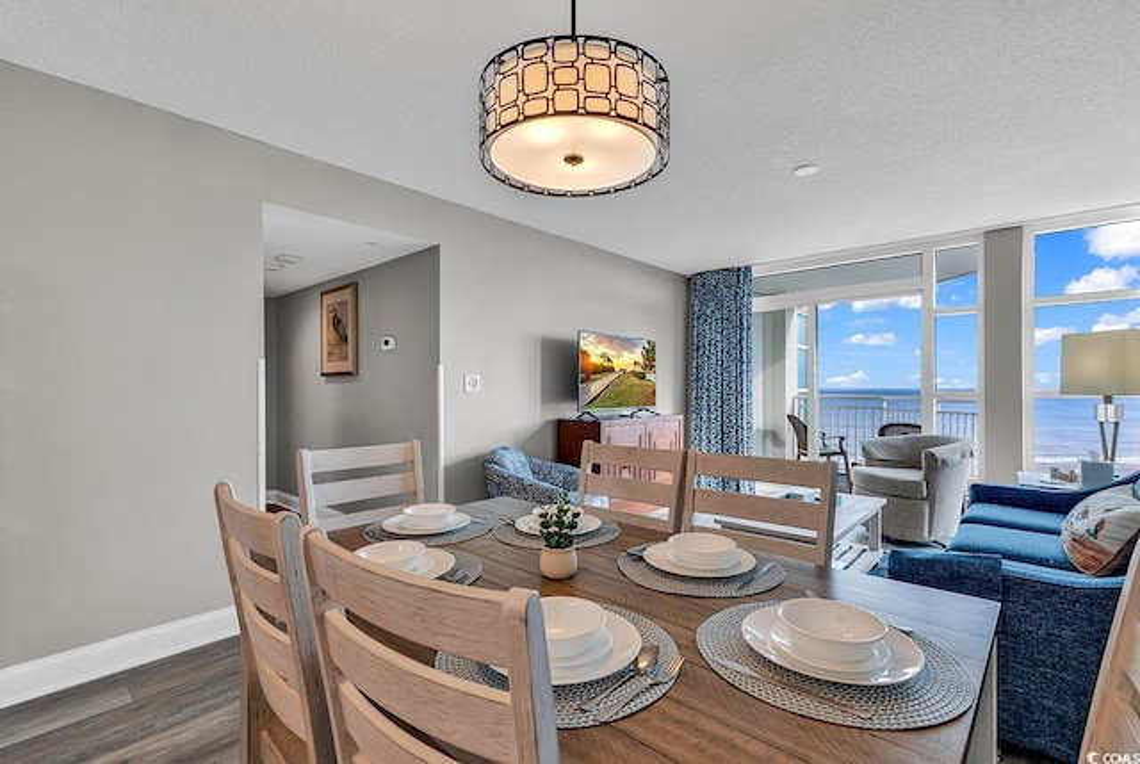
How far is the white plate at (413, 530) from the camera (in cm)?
157.1
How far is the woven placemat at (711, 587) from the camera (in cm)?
116.9
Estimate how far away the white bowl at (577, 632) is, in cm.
87.2
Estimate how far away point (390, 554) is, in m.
1.239
